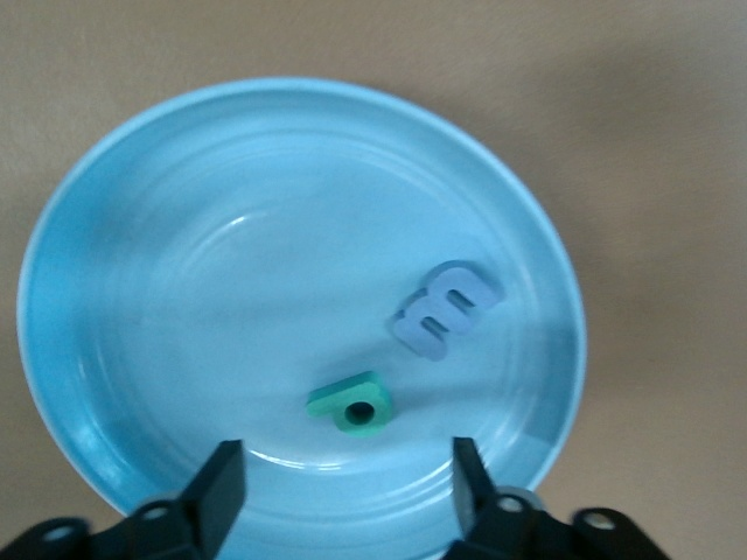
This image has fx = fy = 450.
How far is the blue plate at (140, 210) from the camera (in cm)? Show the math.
True span ≈ 19.1 cm
Opposite edges: (18, 319), (584, 319)
Span in the image = 584 − 18 = 566 px
Depth = focal length × true span / span in the image = 450 × 19.1 / 566 = 15.2 cm
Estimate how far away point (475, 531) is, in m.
0.097
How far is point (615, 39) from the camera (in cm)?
14.4
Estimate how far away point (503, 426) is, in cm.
18.3
